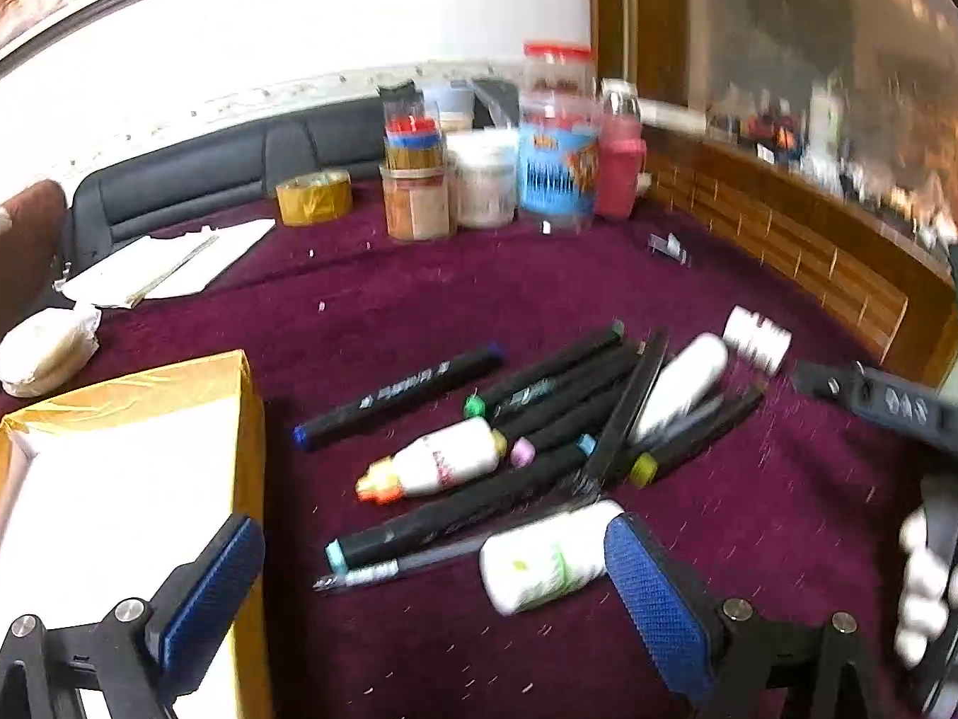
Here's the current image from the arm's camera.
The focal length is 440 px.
* **sensor-to-gold box distance:** 21.5 centimetres
* **the orange-capped white bottle estimated length:** 7.7 centimetres
* **the orange-capped white bottle at x=433, y=471–the gold box at x=100, y=496 distance:** 21.4 centimetres
* **the orange-capped white bottle vs the green label farther:** the orange-capped white bottle
